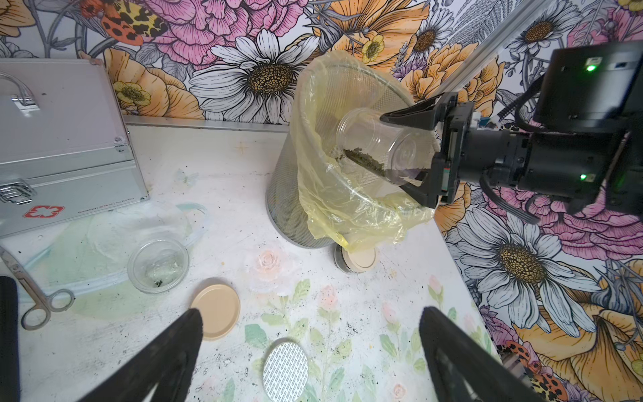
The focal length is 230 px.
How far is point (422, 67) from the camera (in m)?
0.649
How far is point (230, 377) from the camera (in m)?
0.361
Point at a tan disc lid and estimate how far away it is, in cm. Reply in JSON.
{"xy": [217, 303], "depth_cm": 38.9}
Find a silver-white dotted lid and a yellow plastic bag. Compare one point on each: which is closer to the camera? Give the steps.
Silver-white dotted lid: pixel (286, 363), depth ≈ 39.4 cm
Yellow plastic bag: pixel (360, 219), depth ≈ 28.6 cm
Compare the depths: 28.6 < 39.4
Closer to the camera: yellow plastic bag
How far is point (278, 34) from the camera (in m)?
0.452
